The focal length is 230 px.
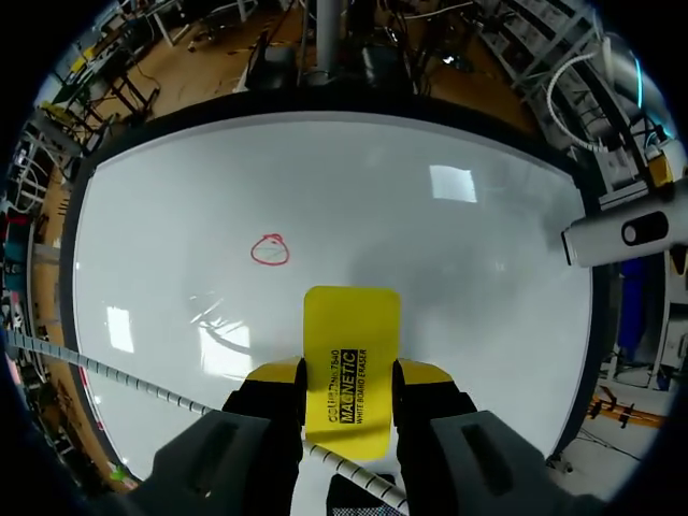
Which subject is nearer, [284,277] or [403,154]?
[284,277]

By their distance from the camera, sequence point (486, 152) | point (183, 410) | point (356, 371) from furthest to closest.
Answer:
point (486, 152) → point (183, 410) → point (356, 371)

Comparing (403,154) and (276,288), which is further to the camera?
(403,154)

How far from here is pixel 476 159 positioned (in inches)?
8.40

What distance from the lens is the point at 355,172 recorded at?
198mm

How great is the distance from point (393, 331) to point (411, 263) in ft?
0.34

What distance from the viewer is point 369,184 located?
0.649 feet

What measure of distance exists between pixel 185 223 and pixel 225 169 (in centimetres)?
6.7

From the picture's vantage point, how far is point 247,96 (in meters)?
0.20

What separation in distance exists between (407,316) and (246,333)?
14.1 cm

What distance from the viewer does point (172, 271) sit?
6.82 inches

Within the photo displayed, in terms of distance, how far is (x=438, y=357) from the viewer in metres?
0.19

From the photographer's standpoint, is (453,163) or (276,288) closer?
(276,288)

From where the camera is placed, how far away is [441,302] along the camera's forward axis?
193mm

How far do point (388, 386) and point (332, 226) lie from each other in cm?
13.5

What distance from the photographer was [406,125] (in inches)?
8.25

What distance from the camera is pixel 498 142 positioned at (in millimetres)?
222

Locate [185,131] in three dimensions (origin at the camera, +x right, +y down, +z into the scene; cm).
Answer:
(-20.2, -16.2, 18.9)

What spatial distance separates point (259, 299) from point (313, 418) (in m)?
0.12

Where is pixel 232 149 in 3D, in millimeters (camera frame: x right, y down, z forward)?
(-121, -117, 191)

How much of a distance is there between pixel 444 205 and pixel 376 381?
17.4 centimetres

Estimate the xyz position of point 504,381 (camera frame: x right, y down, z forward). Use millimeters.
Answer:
(180, 137, 191)

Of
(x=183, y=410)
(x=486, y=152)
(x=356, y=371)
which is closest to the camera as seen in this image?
(x=356, y=371)
